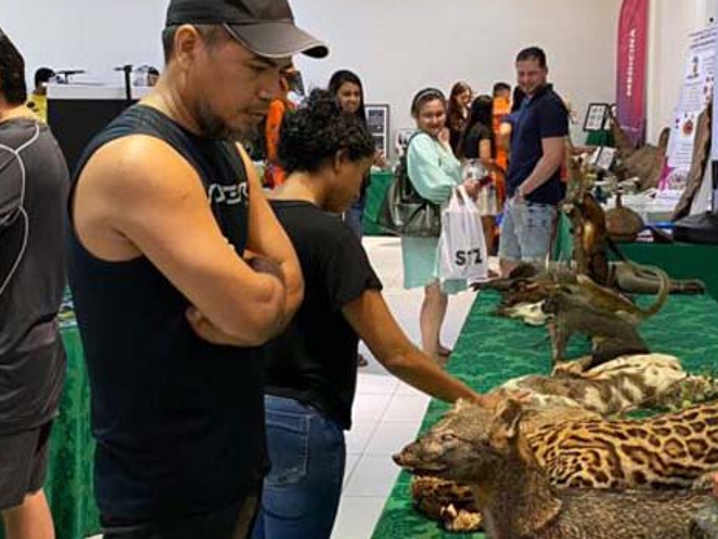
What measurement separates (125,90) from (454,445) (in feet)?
15.9

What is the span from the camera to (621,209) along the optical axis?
4.38 m

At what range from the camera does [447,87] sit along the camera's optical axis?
13.6 m

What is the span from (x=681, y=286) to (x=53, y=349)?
2245 millimetres

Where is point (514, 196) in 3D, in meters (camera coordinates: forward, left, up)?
(6.42, -0.94, 0.43)

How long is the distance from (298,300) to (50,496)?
7.03 feet

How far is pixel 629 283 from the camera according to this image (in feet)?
11.2

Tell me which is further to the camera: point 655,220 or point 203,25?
point 655,220

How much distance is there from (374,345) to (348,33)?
11.9m

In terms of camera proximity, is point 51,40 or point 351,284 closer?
point 351,284

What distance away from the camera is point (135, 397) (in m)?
1.71

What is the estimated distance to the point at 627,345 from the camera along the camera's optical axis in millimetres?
2871

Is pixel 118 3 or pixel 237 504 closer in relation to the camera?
pixel 237 504

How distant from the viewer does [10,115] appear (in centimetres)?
276

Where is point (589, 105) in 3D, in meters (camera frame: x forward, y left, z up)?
(13.08, -2.83, 2.01)

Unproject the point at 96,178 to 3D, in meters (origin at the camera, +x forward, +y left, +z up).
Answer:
(1.60, 0.38, 0.13)

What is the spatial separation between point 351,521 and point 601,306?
5.20 feet

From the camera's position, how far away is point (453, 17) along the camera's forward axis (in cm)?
1332

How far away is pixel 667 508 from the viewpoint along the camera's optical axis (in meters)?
1.60

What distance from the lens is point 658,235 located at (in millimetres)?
4537

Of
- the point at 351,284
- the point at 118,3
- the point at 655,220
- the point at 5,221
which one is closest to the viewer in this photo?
the point at 351,284

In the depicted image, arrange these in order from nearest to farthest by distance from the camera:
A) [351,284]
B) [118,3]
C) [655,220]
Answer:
[351,284]
[655,220]
[118,3]

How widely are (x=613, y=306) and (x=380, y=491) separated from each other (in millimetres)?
1783
